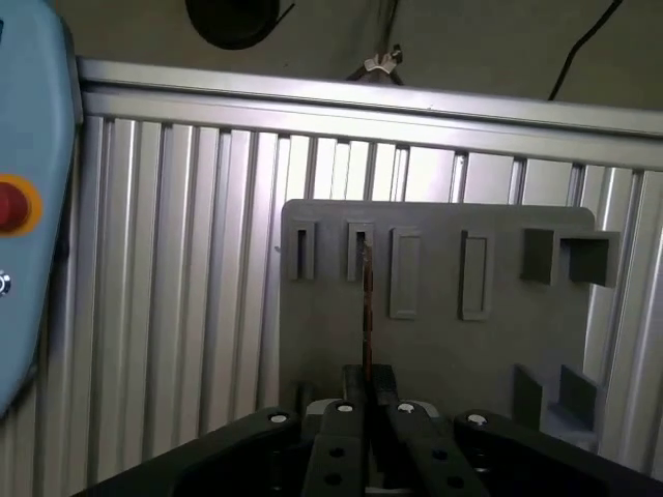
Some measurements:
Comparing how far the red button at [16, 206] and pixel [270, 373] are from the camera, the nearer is the red button at [16, 206].
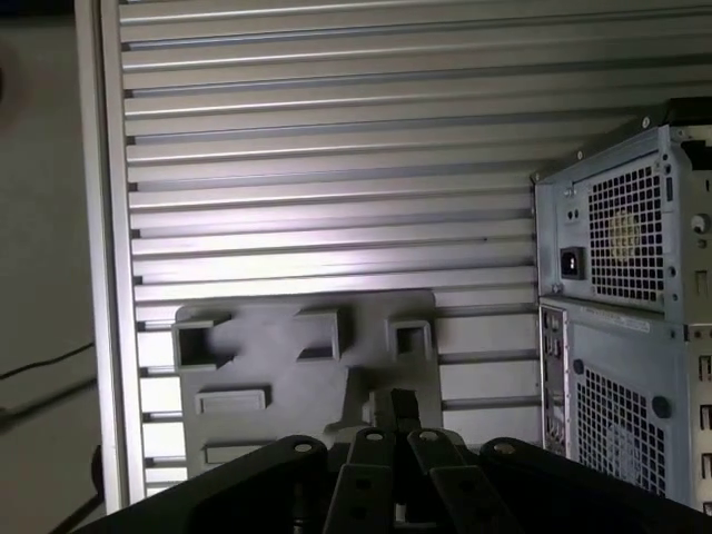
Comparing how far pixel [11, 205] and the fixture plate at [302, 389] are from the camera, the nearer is the fixture plate at [302, 389].
